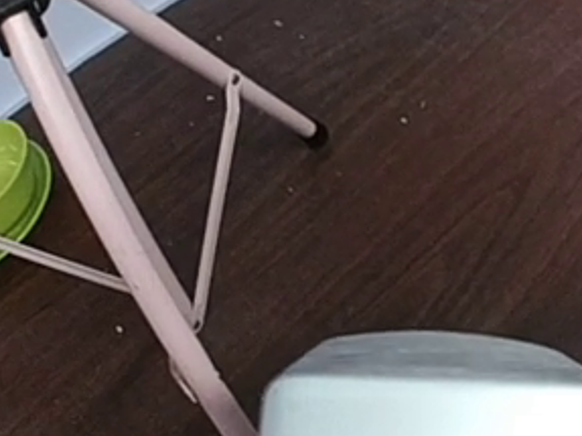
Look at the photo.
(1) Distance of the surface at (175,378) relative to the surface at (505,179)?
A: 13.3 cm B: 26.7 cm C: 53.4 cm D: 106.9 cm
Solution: B
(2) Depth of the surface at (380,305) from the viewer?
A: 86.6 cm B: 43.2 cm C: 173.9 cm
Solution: B
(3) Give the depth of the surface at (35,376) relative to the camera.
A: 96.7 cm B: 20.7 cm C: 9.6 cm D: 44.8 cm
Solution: D
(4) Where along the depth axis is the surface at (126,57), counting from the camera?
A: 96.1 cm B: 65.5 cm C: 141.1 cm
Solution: B
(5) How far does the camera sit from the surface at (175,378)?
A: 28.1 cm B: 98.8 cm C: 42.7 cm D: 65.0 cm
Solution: C
